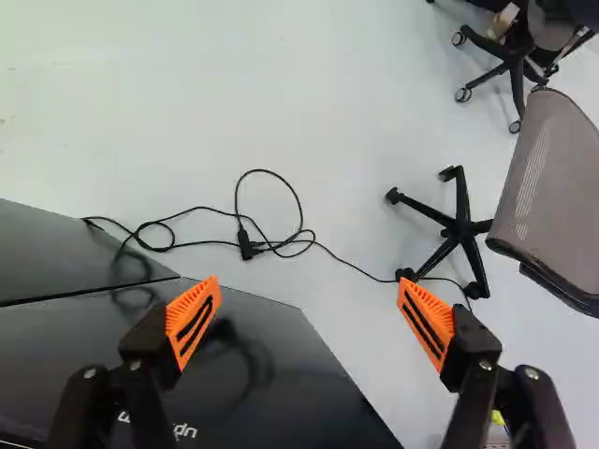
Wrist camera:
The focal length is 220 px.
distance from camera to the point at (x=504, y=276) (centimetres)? approx. 116 cm
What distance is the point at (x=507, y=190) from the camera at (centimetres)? approx. 54 cm
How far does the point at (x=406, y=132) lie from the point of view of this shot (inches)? approx. 45 in
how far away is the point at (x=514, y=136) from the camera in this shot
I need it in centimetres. approx. 131 cm
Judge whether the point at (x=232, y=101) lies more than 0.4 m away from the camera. yes
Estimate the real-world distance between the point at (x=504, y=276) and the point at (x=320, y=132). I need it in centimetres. approx. 120 cm
